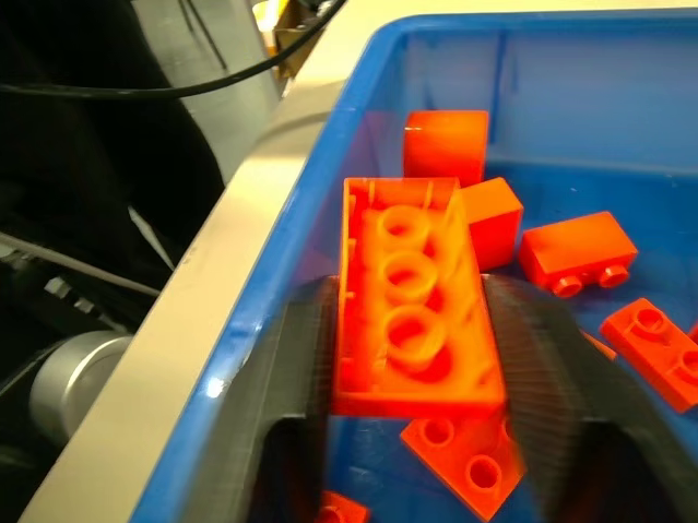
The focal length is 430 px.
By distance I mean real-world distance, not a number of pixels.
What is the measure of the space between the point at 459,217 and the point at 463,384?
0.043 meters

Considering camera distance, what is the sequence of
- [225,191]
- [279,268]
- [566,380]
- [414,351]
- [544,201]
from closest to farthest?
[566,380] < [414,351] < [279,268] < [544,201] < [225,191]

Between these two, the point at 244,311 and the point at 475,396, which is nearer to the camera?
the point at 475,396

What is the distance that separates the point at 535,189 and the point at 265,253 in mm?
136

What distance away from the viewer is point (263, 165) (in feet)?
0.820

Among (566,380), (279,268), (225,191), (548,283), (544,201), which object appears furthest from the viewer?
(225,191)

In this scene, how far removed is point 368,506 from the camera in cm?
12.6

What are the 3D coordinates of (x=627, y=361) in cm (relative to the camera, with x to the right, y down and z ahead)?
(9.0, 3.3, 14.0)

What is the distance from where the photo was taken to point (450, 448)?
12.4 cm

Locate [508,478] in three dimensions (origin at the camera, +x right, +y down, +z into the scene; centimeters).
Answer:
(4.4, 5.9, 11.7)

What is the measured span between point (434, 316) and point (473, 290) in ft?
0.035

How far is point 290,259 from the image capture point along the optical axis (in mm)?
109

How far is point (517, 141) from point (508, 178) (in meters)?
0.017

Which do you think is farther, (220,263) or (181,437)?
(220,263)

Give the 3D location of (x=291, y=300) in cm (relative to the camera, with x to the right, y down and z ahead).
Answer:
(-1.2, 0.8, 9.0)

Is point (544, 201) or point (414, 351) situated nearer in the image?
point (414, 351)

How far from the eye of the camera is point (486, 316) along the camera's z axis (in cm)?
8.5

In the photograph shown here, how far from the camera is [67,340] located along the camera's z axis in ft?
0.994

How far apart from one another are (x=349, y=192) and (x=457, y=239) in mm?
31

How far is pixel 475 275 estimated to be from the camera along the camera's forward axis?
0.305 feet

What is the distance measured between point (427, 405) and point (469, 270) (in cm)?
3.2

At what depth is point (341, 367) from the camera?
0.082 metres

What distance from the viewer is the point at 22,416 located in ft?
0.918
